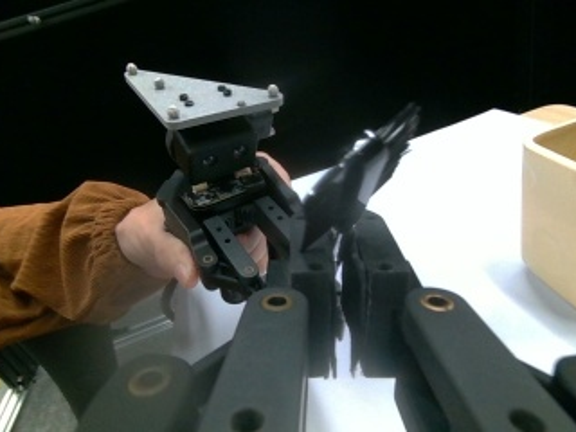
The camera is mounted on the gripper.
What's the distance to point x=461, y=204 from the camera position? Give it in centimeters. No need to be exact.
It's about 41 cm away.
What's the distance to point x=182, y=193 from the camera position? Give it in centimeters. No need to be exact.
It's about 23 cm away.
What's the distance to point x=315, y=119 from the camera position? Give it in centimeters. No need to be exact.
It's about 85 cm away.
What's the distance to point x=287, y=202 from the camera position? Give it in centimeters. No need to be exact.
It's about 23 cm away.
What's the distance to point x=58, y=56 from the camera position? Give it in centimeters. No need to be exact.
It's about 77 cm away.
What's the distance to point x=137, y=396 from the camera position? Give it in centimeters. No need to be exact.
It's about 5 cm away.
